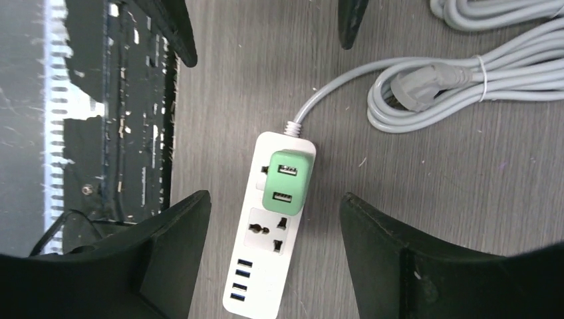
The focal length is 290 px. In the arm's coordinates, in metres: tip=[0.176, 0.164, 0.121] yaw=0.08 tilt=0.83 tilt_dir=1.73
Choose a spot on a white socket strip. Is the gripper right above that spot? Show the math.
White socket strip: at (259, 265)
Where the gripper would land: (278, 188)
Gap right in the picture ~ -0.021 m
Gap up in the picture ~ -0.071 m
Picture right, in the arm's axes = (cos(yaw), sin(yaw)) = (cos(0.08), sin(0.08)) = (0.997, 0.080)
Picture up, in the arm's axes = (-sin(yaw), cos(yaw)) = (-0.080, 0.997)
Move = gap right * picture right + gap up * picture up = -0.021 * (0.997, 0.080) + (-0.071) * (-0.080, 0.997) = (-0.015, -0.072) m
Goal = tip + move = (0.176, 0.164) + (-0.015, -0.072) = (0.161, 0.092) m
Length of the move = sqrt((-0.015)**2 + (-0.072)**2) = 0.074 m
Lined up (within 0.02 m)? 0.074 >= 0.02, so no
